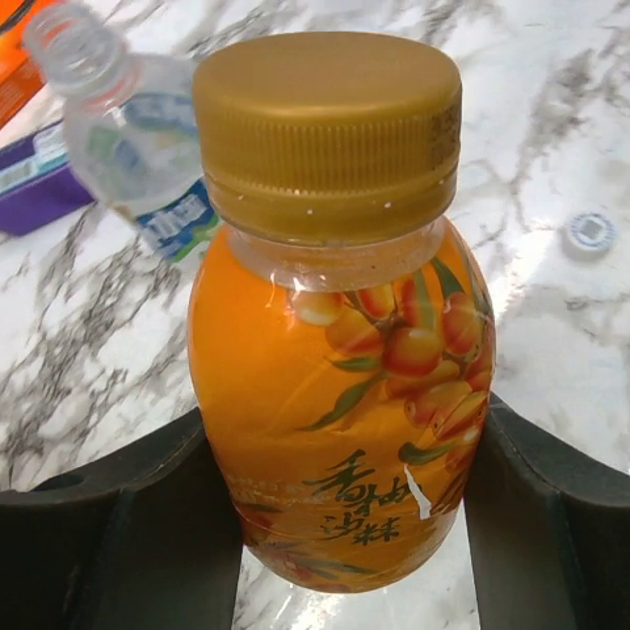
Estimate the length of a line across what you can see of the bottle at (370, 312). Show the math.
Physical size ≈ 5.3 cm
Edges: (189, 312), (491, 312)
Apparent size = 491 - 189 = 302 px
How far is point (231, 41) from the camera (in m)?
0.44
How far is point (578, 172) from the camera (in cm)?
34.4
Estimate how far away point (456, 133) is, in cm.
7.3
